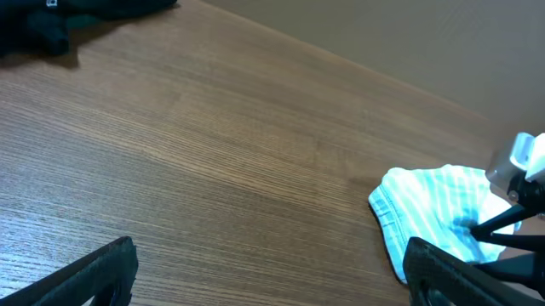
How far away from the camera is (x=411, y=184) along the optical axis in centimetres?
27.3

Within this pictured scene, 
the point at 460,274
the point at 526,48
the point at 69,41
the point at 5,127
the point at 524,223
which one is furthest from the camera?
the point at 526,48

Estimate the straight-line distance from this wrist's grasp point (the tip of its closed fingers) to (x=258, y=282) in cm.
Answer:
11.7

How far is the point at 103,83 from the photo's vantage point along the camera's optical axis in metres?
0.276

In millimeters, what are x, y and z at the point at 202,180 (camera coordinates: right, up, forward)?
(-62, -23, 238)

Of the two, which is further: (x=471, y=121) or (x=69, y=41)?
(x=471, y=121)

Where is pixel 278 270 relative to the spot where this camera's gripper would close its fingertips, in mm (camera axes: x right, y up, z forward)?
(5, -54, 112)

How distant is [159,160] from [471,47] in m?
0.572

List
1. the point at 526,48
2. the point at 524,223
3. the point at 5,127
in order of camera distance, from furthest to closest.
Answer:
the point at 526,48 > the point at 524,223 > the point at 5,127

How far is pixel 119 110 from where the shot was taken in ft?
0.852

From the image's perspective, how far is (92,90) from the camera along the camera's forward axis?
0.868 feet

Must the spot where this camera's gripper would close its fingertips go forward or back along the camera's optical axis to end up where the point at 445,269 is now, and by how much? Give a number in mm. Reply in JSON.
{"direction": "back", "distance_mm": 22}

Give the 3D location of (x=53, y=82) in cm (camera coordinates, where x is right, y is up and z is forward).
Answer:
(-20.5, 6.6, 25.4)

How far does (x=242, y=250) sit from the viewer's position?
0.208 m

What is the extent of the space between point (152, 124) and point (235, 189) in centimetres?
10.2

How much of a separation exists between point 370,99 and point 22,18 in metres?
0.443

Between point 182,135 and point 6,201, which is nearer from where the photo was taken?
point 6,201

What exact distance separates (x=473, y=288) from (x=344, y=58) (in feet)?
1.758

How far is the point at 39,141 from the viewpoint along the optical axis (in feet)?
0.692

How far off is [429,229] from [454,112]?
1.330ft

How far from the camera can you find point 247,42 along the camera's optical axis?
445 millimetres

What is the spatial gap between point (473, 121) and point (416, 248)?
594 mm

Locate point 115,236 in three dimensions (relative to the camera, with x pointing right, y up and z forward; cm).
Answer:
(-10.7, -5.6, 18.4)

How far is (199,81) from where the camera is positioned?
333 millimetres

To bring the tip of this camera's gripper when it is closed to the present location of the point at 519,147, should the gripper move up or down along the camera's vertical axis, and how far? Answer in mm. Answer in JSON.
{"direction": "up", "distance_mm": 38}

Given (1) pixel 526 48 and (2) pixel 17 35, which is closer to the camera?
(2) pixel 17 35

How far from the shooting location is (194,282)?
182 mm
